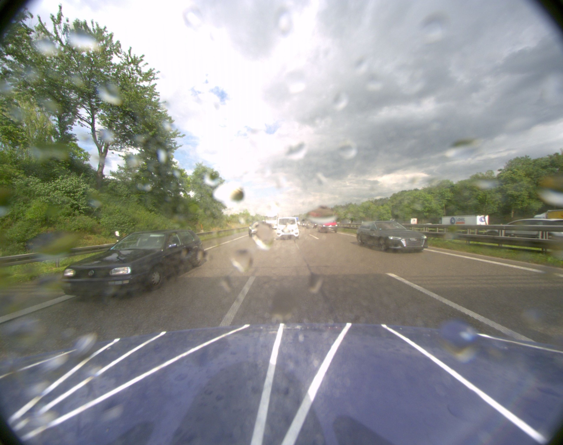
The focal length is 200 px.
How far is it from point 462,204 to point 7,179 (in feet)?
362

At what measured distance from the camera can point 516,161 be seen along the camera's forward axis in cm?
6350

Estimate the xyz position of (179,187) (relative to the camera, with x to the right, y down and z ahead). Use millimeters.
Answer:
(-12895, -4606, 24714)

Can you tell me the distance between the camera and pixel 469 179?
77202 mm

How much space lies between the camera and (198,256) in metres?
7.26

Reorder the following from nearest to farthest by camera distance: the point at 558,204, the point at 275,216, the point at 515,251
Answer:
the point at 515,251 → the point at 275,216 → the point at 558,204

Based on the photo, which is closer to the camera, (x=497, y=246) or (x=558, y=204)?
(x=497, y=246)

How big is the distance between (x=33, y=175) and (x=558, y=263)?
25.4 meters

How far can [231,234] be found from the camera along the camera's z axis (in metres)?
29.3

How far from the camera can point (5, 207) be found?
9.43m

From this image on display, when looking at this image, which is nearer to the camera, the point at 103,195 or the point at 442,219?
the point at 103,195

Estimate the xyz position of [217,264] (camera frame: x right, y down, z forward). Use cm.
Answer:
(-264, 163, 807)

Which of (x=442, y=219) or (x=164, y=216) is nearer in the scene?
(x=164, y=216)

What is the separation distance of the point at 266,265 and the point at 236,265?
1.18 metres

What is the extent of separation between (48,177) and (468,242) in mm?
24664

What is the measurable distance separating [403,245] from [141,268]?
9718 millimetres

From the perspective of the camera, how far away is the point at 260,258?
30.0ft

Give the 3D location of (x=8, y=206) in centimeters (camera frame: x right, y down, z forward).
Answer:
(-1322, -87, 953)

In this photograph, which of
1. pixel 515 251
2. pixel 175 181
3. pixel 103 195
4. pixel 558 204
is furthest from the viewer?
pixel 558 204

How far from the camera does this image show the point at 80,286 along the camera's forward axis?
12.8ft

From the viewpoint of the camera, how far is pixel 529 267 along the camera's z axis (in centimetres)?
613

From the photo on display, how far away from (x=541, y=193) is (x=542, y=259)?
8396cm

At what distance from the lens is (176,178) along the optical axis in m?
24.9
